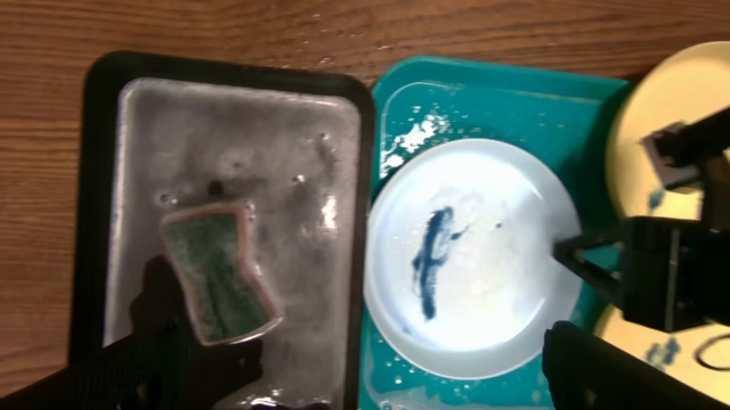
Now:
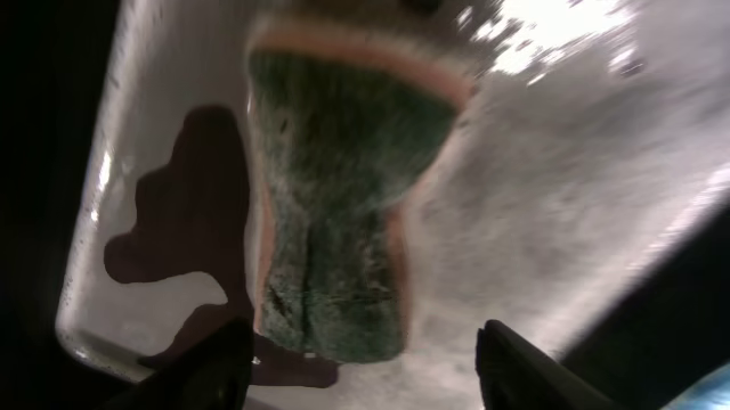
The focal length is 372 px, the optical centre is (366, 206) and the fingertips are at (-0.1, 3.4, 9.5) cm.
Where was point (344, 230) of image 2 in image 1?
[217, 274]
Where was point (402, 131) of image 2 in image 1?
[219, 229]
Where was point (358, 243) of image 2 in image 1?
[227, 278]
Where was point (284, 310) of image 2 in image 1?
[210, 323]
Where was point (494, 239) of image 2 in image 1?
[289, 258]
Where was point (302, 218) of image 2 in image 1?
[202, 279]
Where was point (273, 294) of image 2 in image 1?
[203, 320]
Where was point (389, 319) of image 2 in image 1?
[255, 305]
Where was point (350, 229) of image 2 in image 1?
[221, 273]
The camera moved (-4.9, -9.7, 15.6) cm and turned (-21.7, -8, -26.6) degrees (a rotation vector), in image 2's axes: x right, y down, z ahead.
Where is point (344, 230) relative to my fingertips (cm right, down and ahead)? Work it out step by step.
Match in image 1: (217, 274)
Lens distortion: small
With the camera's turn undone = (217, 274) rotated by (21.7, 8, 26.6) degrees = (287, 74)
Parallax in y = 74 - 230 = -156 px
Pixels from centre = 74 - 206 = -132 px
Depth = (focal length * move down - pixels from centre * move ahead) / parallax = (372 * (-9.7) - (-132) * 15.6) / (-156) = (-3608.4 - (-2059.2)) / (-156) = -1549.2 / (-156) = 9.9 cm
Right of the camera = (x - centre x) * depth / focal length = (344 - 366) * 9.9 / 372 = -0.6 cm
Down from the camera = (y - centre y) * depth / focal length = (230 - 206) * 9.9 / 372 = 0.6 cm
From the fingertips = (right, down, depth) - fingertips = (-0.6, 0.6, 9.9) - (-0.1, 3.4, 9.5) = (-0.5, -2.8, 0.4) cm
Between the fingers? no
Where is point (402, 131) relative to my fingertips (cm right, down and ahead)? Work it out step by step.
Match in image 1: (219, 229)
Lens distortion: small
With the camera's turn undone = (219, 229) rotated by (21.7, 8, 26.6) degrees = (304, 30)
Parallax in y = 30 - 131 = -101 px
Pixels from centre = 30 - 206 = -176 px
Depth = (focal length * move down - pixels from centre * move ahead) / parallax = (372 * (-9.7) - (-176) * 15.6) / (-101) = (-3608.4 - (-2745.6)) / (-101) = -862.8 / (-101) = 8.5 cm
Right of the camera = (x - centre x) * depth / focal length = (402 - 366) * 8.5 / 372 = 0.8 cm
Down from the camera = (y - centre y) * depth / focal length = (131 - 206) * 8.5 / 372 = -1.7 cm
From the fingertips = (right, down, depth) - fingertips = (0.8, -1.7, 8.5) - (-0.1, 3.4, 9.5) = (0.9, -5.1, -1.0) cm
Between the fingers? no
